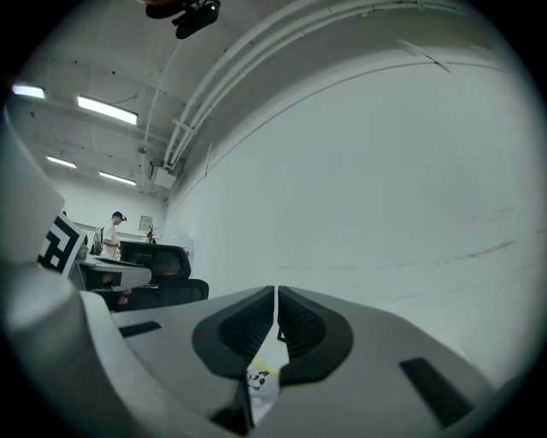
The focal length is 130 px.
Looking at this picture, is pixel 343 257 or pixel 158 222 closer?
pixel 343 257

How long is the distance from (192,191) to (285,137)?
1.902 m

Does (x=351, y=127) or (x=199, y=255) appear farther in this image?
(x=199, y=255)

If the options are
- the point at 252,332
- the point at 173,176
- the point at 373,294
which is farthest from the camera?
the point at 173,176

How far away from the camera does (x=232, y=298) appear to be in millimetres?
81

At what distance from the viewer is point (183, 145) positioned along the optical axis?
1780 millimetres

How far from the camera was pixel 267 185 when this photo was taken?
2.510 ft

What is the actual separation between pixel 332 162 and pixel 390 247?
42.1cm

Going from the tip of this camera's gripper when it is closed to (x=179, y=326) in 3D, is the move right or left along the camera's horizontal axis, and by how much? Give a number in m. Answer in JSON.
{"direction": "left", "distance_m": 0.039}

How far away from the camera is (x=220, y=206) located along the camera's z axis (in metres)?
1.127

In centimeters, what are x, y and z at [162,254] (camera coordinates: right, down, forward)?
(-46.8, 13.9, 43.3)

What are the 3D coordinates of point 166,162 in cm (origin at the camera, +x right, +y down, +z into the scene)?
(-244.1, -131.7, 226.2)

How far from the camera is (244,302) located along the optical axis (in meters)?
0.076

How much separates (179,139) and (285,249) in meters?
2.809

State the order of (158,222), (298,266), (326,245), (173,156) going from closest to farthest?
(326,245), (298,266), (173,156), (158,222)

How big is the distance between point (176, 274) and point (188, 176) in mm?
2784

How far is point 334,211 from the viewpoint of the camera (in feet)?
1.590

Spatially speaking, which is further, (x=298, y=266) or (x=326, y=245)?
(x=298, y=266)

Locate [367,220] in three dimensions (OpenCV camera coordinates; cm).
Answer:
(33.0, -0.4, 40.0)

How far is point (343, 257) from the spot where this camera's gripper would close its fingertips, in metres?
0.419

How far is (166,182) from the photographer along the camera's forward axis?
2979 millimetres

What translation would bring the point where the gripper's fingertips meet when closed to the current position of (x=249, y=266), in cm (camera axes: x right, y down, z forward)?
(-14.2, 21.1, 61.9)

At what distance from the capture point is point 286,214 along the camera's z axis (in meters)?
0.631

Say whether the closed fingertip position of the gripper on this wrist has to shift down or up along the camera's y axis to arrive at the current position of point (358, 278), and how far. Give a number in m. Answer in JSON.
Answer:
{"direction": "down", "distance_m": 0.143}

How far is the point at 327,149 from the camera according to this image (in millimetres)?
553

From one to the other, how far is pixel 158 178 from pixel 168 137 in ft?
3.722

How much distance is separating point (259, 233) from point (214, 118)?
9.190ft
